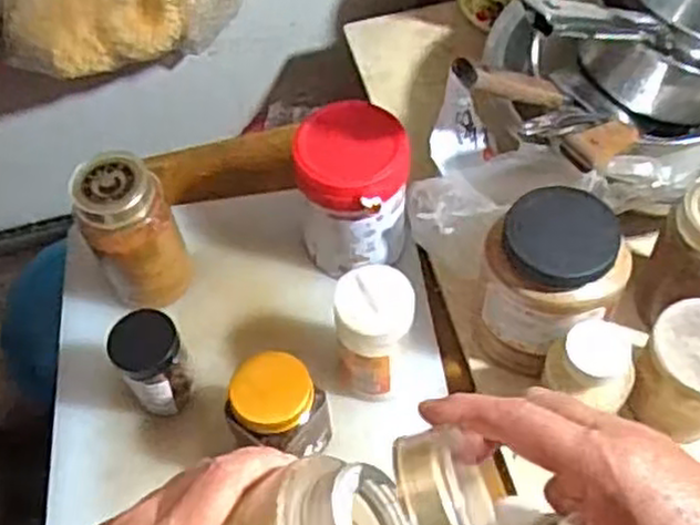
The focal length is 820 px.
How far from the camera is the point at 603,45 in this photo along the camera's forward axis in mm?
776

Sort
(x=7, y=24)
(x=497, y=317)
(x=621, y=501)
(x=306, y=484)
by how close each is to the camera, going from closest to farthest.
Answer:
(x=621, y=501) → (x=306, y=484) → (x=497, y=317) → (x=7, y=24)

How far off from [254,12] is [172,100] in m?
0.166

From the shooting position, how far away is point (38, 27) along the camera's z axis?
84.4 centimetres

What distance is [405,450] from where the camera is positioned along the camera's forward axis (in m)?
0.348

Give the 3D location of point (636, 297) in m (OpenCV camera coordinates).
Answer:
(0.258, 0.032, 0.748)

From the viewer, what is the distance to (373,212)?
0.695 m

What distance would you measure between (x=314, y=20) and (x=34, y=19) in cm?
37.9

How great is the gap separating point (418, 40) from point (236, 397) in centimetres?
53.1

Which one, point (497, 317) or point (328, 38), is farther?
point (328, 38)

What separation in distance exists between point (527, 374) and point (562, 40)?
337mm

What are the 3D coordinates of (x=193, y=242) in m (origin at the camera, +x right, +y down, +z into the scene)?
(-0.156, -0.020, 0.811)

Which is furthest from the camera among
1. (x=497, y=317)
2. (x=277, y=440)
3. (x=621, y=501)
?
(x=497, y=317)

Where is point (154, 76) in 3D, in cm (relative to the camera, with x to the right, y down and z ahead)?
(-26.3, -25.0, 109.6)

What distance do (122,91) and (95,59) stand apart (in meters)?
0.182

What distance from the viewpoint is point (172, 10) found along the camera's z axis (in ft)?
2.956

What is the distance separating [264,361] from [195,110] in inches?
23.27

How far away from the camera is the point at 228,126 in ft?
3.775

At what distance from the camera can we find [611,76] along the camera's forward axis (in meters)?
0.771

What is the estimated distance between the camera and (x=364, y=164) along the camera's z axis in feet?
2.280

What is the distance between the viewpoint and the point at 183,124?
114.0 centimetres

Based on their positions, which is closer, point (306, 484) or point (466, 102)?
point (306, 484)

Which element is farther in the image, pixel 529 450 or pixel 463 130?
pixel 463 130
